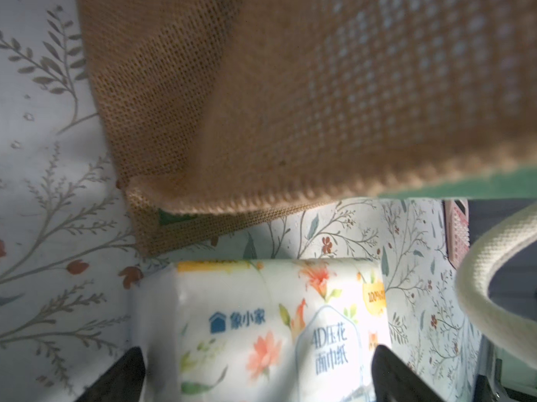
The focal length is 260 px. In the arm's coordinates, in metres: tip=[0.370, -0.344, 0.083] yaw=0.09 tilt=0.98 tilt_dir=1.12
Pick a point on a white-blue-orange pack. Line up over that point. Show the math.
White-blue-orange pack: at (260, 341)
Where the gripper would land: (257, 358)
Error right in the image ≈ -0.002 m
Error up in the image ≈ 0.006 m
Image right, in the arm's axes = (cos(yaw), sin(yaw)) = (cos(0.09), sin(0.09)) = (0.996, 0.090)
Image up, in the arm's axes = (-sin(yaw), cos(yaw)) = (-0.090, 0.996)
Move = error right × image right + error up × image up = -0.002 × (0.996, 0.090) + 0.006 × (-0.090, 0.996) = (-0.003, 0.006) m
Target = tip + move = (0.370, -0.344) + (-0.003, 0.006) = (0.367, -0.338) m
Distance to move = √((-0.003)² + 0.006²) = 0.007 m
Lined up before the move (within 0.02 m)? 0.007 < 0.02, so yes
